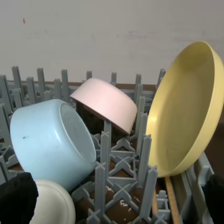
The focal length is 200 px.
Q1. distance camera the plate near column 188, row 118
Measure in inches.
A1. It's roughly 10.5 inches from the lens.

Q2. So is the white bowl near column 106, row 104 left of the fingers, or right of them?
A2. left

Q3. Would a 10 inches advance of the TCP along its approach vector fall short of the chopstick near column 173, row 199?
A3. no

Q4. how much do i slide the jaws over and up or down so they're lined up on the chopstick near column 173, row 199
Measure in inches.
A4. About 2.6 inches to the right and 5.5 inches down.

